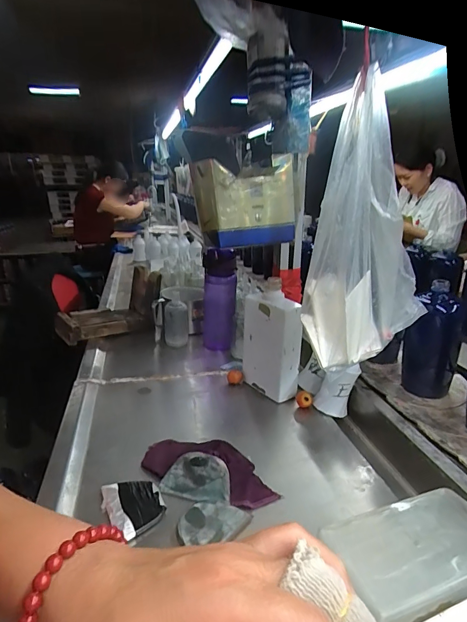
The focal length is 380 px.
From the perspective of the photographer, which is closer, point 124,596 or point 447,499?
point 124,596

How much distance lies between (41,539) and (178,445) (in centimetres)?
32.8

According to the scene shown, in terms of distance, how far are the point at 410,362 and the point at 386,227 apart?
1.048 feet

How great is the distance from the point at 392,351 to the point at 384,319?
0.265m

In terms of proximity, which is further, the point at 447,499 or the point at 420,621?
the point at 447,499

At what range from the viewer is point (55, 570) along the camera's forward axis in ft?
0.591

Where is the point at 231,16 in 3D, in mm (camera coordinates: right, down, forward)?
(-4, -444, 575)

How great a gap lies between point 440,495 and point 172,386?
1.488 ft

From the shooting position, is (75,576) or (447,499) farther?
(447,499)

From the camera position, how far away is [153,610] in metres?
0.152

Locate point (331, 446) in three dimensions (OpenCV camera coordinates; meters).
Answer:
(0.145, 0.202, 0.567)

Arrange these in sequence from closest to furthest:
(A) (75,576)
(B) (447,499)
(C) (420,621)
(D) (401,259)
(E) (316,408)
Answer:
(A) (75,576)
(C) (420,621)
(B) (447,499)
(D) (401,259)
(E) (316,408)

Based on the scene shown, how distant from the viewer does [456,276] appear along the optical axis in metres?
0.908

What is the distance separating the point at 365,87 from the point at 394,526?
1.486ft

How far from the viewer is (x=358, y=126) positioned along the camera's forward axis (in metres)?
0.429

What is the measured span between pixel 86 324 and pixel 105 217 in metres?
1.854

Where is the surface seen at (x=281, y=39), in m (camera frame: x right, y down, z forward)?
(0.071, -0.403, 0.565)

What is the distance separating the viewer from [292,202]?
24.31 inches

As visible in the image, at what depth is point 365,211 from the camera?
45.0 centimetres

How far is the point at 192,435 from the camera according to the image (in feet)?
1.905

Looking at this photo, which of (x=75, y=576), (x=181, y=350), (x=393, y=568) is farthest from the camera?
(x=181, y=350)

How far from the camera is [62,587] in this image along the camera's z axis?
17.3cm

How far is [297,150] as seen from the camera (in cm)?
64.6
